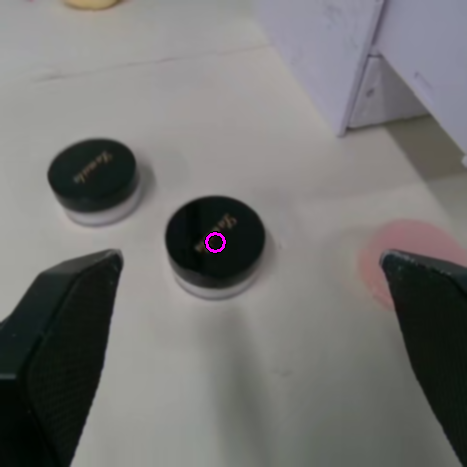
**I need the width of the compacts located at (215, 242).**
5.4 cm

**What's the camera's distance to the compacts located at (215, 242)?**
20.9 cm

